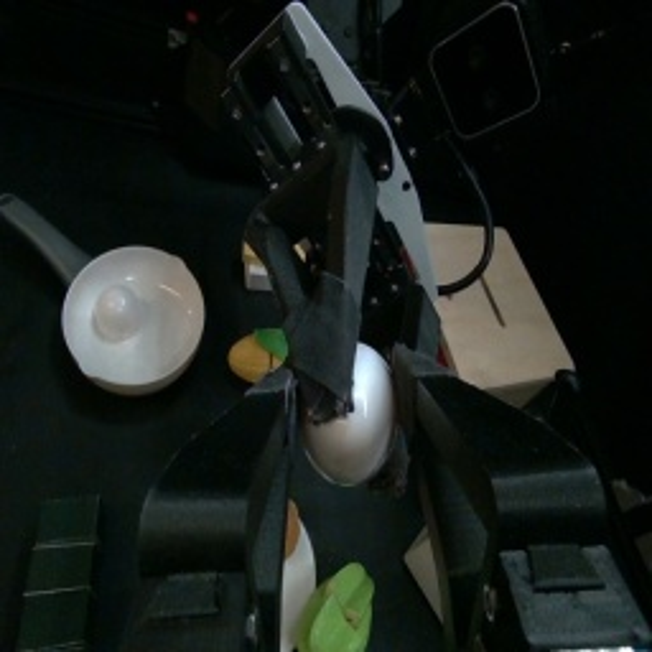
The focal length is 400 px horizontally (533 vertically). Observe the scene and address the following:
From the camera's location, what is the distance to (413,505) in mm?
382

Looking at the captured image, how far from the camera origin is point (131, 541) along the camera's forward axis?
292mm
